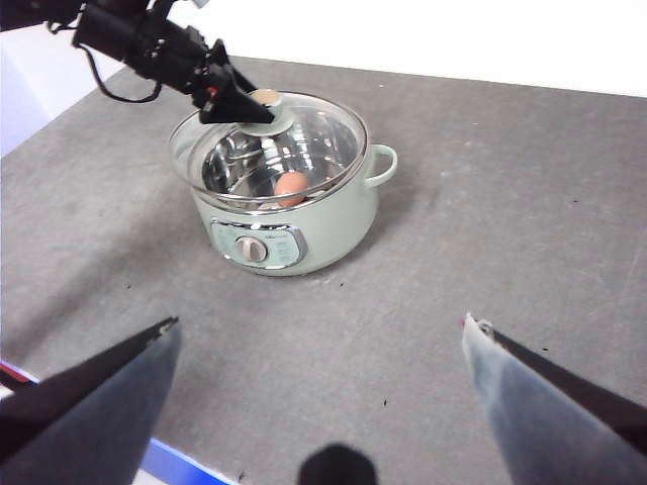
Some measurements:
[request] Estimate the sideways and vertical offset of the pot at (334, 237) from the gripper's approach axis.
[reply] right: 4mm, down: 123mm
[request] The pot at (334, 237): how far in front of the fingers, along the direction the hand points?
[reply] 399mm
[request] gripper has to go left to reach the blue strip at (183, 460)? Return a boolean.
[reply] true
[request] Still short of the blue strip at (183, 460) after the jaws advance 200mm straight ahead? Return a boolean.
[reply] true
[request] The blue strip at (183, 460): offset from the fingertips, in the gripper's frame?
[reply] left: 151mm, down: 307mm, forward: 241mm
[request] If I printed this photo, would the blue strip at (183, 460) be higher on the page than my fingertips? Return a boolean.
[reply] false
